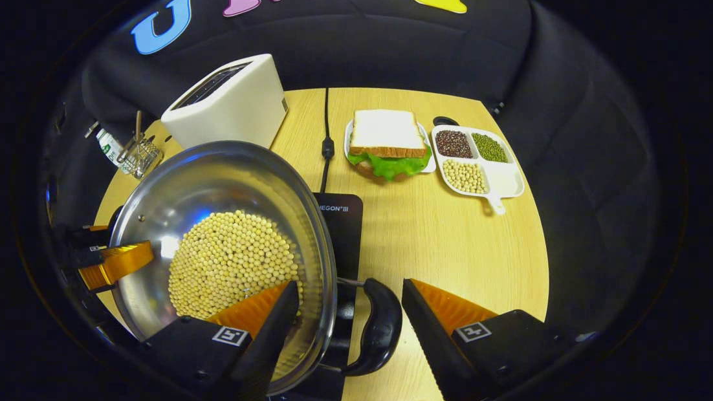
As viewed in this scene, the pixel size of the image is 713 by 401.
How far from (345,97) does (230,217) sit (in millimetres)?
339

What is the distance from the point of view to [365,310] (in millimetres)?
183

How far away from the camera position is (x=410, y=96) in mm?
384

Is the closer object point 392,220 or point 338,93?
point 392,220

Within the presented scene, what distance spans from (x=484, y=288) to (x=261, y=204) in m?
0.282

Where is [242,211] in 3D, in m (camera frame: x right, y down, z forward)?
(-0.126, 0.014, 0.206)

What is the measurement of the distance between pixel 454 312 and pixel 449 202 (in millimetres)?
194

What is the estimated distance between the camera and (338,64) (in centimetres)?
47.3

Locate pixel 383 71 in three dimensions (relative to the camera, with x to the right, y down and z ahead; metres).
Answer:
(0.084, -0.430, 0.497)

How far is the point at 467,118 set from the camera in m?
0.346

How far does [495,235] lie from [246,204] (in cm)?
31.2

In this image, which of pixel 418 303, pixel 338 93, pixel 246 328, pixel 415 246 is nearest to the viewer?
pixel 246 328

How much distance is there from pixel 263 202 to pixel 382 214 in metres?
0.137

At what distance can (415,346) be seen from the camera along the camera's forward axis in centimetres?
16.2

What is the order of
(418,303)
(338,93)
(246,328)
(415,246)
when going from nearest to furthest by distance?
(246,328)
(418,303)
(415,246)
(338,93)

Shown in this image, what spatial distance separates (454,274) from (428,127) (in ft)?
0.884

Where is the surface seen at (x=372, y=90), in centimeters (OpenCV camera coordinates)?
(3.7, -27.2, 39.5)

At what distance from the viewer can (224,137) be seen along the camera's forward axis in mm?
205

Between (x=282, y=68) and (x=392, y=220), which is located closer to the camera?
(x=392, y=220)

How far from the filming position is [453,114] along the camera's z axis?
0.352m

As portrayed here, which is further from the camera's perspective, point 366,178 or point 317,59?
point 317,59

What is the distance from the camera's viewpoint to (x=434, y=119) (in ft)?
1.105

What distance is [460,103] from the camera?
14.87 inches
